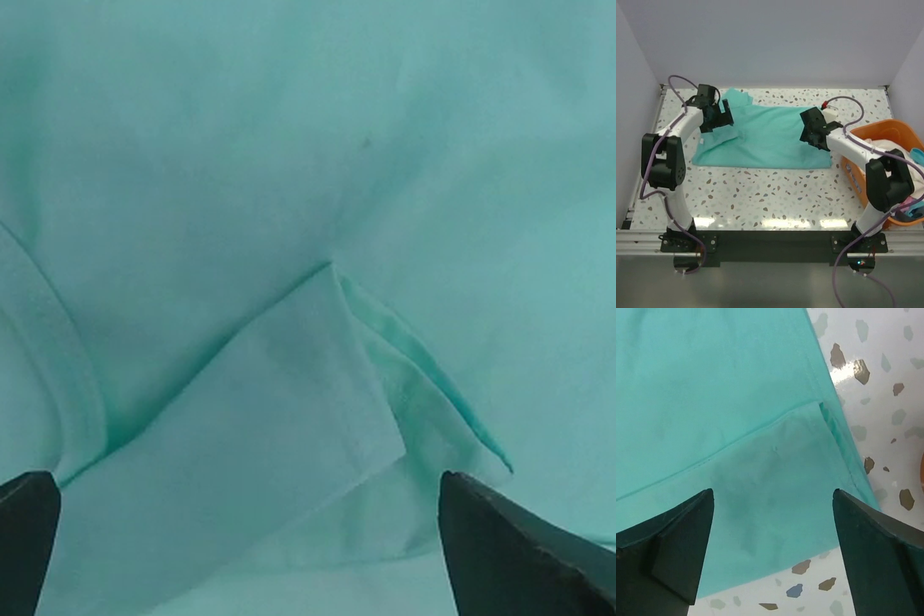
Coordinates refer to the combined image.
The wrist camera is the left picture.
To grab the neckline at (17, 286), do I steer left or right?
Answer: left
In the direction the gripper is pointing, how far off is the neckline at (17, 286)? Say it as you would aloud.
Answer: seven centimetres
